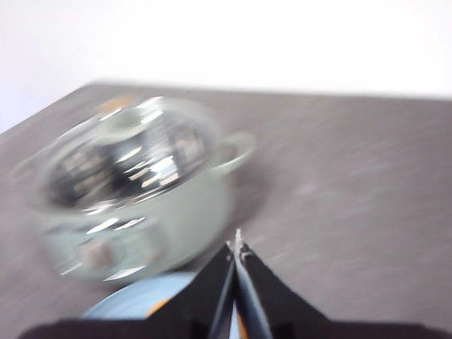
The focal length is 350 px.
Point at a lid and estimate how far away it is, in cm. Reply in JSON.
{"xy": [130, 154], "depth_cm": 55.7}
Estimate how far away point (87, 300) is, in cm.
44.1
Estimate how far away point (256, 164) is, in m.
0.620
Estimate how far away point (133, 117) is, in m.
0.427
